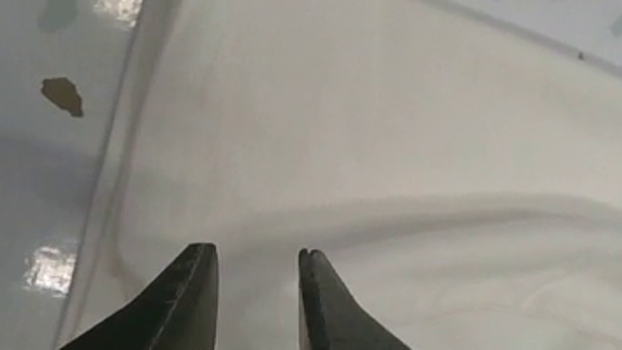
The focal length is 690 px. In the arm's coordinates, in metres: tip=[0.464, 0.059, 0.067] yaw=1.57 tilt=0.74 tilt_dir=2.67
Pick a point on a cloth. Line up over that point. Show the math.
Cloth: at (522, 210)
Where the gripper would land: (190, 196)
Offset right in the image ~ 0.124 m
Offset up in the image ~ -0.018 m
Image right, in the arm's axes = (cos(yaw), sin(yaw)) = (cos(1.57), sin(1.57)) = (0.001, 1.000)
Image up, in the arm's axes = (-sin(yaw), cos(yaw)) = (-1.000, 0.001)
Move = offset right * image right + offset up * image up = 0.124 * (0.001, 1.000) + (-0.018) * (-1.000, 0.001) = (0.018, 0.124) m
Goal = tip + move = (0.464, 0.059) + (0.018, 0.124) = (0.482, 0.183) m
Length of the move = sqrt(0.018**2 + 0.124**2) = 0.125 m
Lined up to begin with (within 0.02 m)? 0.125 >= 0.02, so no
